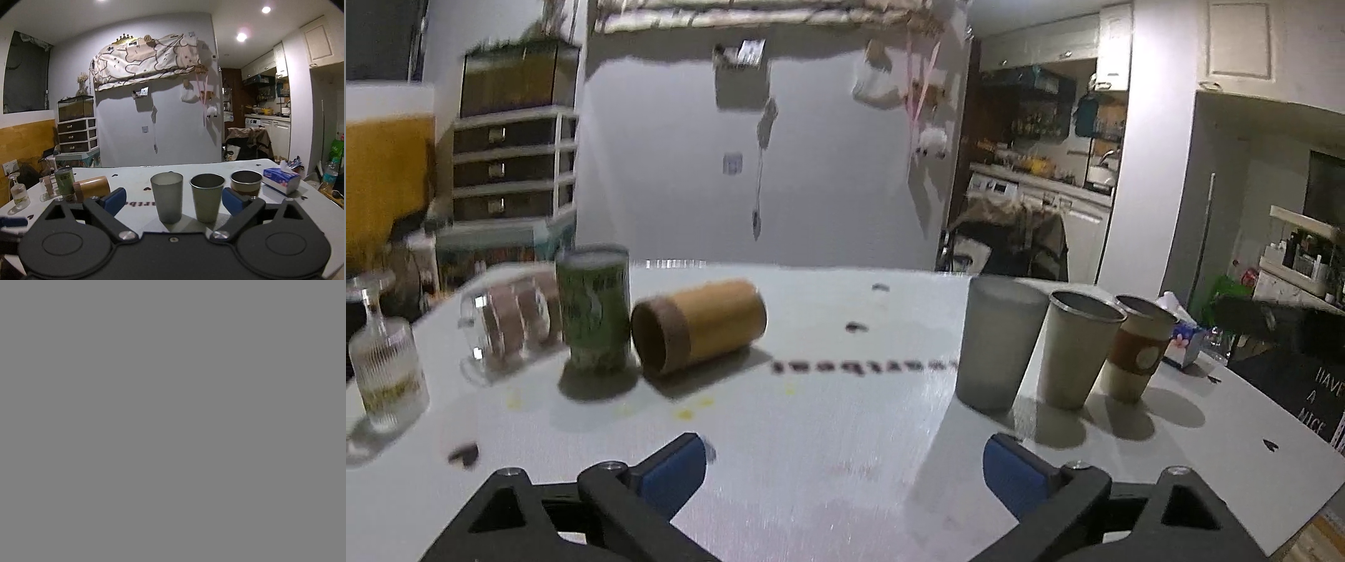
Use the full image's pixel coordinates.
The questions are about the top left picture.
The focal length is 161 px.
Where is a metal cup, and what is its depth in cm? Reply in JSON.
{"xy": [207, 197], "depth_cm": 32.3}
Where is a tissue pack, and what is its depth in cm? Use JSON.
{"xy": [281, 178], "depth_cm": 40.7}
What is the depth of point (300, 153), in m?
1.47
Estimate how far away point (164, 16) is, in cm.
110.1
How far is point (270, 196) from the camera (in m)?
0.41
